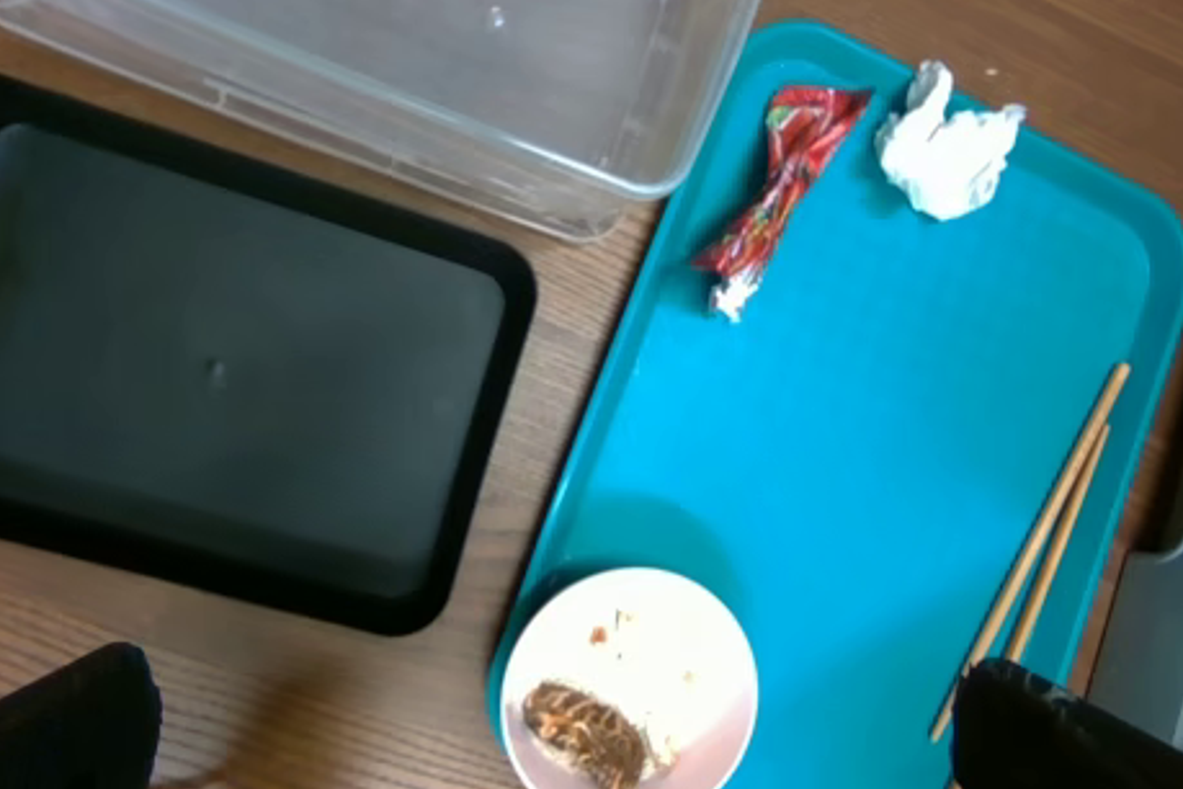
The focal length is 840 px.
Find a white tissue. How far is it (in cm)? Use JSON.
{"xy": [944, 153], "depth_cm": 42.8}
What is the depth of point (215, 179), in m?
0.39
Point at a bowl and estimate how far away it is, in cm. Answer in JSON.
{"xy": [635, 638], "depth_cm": 41.2}
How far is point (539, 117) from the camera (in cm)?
42.2
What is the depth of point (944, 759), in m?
0.46
